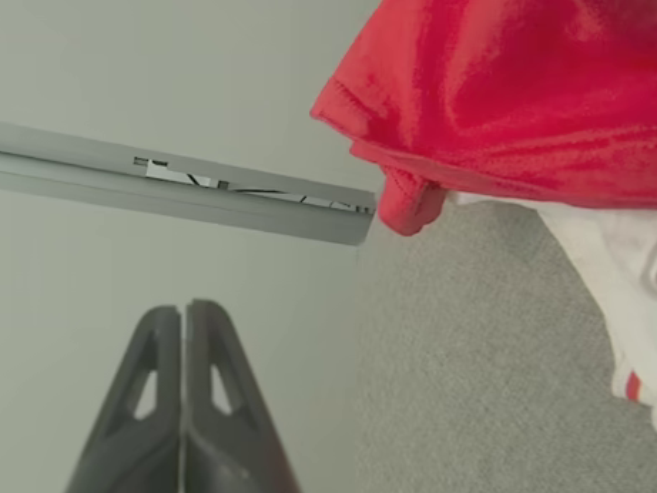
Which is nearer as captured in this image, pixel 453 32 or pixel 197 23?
pixel 453 32

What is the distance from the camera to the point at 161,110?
0.691 metres

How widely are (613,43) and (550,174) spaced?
1.21 inches

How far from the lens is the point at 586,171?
0.566 ft

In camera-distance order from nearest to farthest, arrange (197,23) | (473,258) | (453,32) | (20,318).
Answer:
(453,32) < (473,258) < (197,23) < (20,318)

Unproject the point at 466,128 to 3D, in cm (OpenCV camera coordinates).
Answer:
(3.8, -3.4, 21.8)

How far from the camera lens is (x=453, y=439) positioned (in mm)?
282

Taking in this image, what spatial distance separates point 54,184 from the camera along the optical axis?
2.294 feet

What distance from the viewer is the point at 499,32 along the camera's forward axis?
0.610 ft

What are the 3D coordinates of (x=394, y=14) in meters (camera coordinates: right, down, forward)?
(0.022, -0.083, 0.265)

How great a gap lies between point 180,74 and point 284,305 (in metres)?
0.286

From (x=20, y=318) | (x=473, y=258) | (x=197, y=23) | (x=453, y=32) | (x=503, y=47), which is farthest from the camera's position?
(x=20, y=318)

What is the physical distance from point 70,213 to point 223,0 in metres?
0.267

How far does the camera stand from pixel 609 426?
0.699ft

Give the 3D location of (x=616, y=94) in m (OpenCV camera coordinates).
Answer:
(0.066, -0.036, 0.183)

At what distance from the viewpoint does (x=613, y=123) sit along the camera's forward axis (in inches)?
7.06

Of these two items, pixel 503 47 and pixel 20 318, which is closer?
pixel 503 47

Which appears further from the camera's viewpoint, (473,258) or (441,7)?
(473,258)

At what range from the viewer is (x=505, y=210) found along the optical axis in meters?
0.286

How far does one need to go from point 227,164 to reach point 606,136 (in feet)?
1.903

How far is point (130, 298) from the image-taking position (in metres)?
0.760

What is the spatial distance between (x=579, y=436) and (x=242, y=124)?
0.549 meters

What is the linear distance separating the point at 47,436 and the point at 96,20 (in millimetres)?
500
